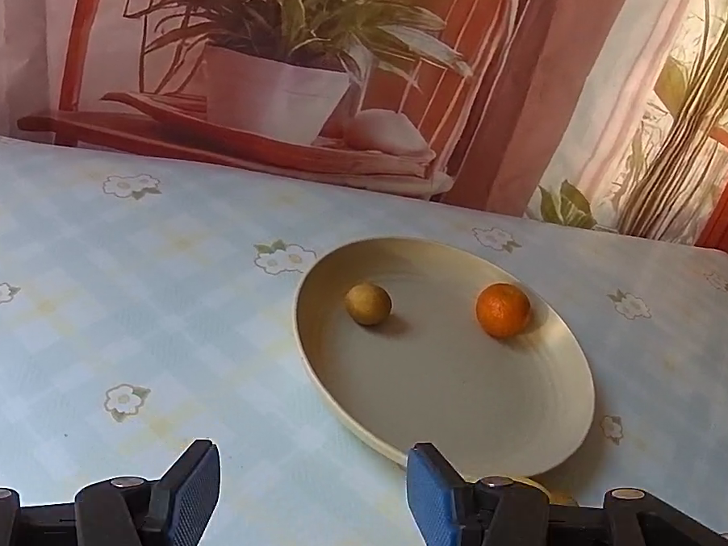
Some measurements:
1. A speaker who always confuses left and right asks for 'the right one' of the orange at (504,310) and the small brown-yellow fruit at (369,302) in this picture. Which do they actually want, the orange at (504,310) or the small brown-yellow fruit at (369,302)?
The small brown-yellow fruit
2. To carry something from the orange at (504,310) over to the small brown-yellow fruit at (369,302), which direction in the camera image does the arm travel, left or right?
Left
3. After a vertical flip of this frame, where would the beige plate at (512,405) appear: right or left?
Right
